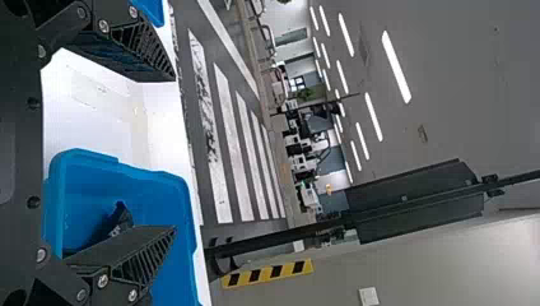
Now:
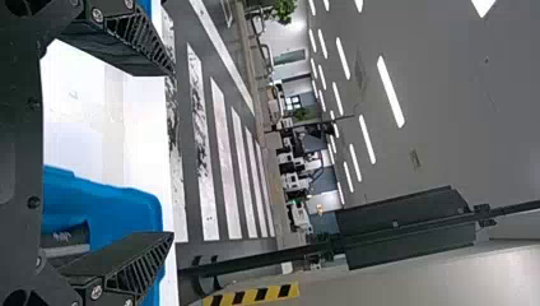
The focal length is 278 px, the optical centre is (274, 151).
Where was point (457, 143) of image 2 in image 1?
[465, 116]
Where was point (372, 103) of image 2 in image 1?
[377, 80]
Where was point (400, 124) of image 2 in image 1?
[407, 99]
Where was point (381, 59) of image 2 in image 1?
[385, 33]
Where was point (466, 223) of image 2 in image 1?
[475, 194]
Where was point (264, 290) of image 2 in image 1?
[278, 267]
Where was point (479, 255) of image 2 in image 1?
[488, 225]
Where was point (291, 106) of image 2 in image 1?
[295, 87]
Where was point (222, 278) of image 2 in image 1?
[238, 258]
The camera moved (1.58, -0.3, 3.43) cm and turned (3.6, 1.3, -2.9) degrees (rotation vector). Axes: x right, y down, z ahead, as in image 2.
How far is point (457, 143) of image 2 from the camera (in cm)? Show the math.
In image 1: (465, 116)
Lens distortion: small
Without the rotation = (465, 116) rotated by (-3.6, -1.3, 2.9) degrees = (456, 143)
Parallax in x = 456 − 457 = -1 px, too small to triangulate
Depth by eye ≈ 299.9 cm
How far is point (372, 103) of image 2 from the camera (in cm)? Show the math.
In image 1: (377, 80)
Lens distortion: small
Without the rotation = (377, 80) rotated by (-3.6, -1.3, 2.9) degrees = (372, 104)
Parallax in y = 104 − 103 = 1 px, too small to triangulate
Depth by eye ≈ 584.8 cm
